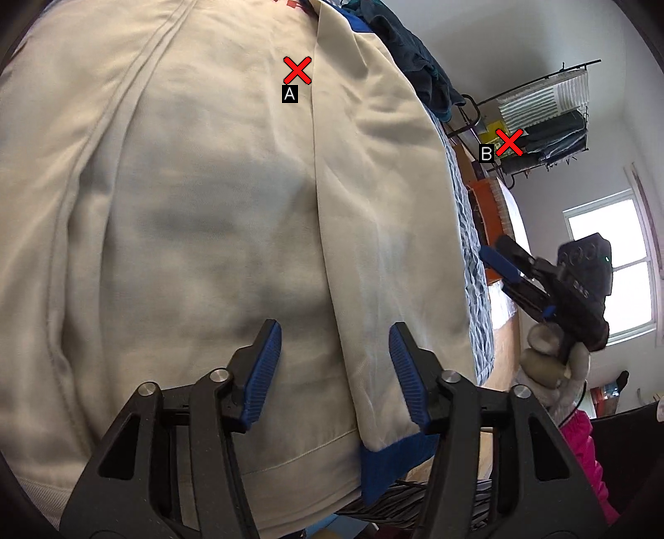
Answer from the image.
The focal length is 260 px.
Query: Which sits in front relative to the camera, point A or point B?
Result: point A
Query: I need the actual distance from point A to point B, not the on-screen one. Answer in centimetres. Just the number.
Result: 237.2
